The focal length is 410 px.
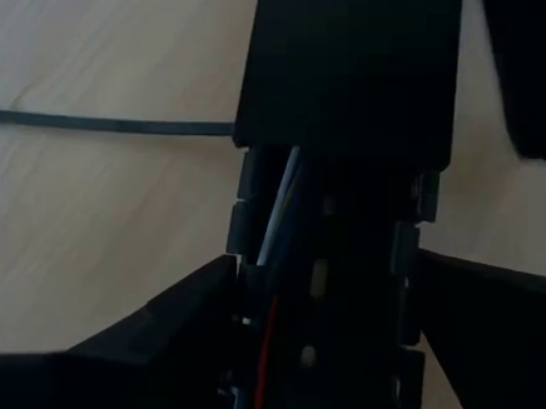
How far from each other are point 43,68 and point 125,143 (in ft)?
0.161

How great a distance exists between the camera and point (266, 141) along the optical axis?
91 mm

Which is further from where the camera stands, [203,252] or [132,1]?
[132,1]

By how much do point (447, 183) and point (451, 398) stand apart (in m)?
0.069

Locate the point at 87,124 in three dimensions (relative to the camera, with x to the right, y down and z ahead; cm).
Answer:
(-7.0, -3.0, 15.5)

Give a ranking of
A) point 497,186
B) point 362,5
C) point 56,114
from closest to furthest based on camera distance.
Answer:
point 362,5 < point 497,186 < point 56,114

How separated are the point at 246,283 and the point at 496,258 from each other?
3.47 inches

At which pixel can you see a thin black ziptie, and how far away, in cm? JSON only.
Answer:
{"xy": [61, 119], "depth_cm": 15.7}

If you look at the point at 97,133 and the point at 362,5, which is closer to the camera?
the point at 362,5

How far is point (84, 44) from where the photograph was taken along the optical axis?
16.3 cm

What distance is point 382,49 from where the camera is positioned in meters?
0.089

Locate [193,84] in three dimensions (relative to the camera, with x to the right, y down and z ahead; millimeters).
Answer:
(-30, -45, 154)

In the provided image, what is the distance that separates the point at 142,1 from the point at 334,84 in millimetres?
114

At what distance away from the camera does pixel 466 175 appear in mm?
136

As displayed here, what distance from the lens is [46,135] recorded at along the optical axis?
0.512 feet

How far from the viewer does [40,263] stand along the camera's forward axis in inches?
5.73

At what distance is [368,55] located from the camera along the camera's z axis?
0.293 ft

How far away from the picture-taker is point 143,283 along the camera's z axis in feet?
0.461
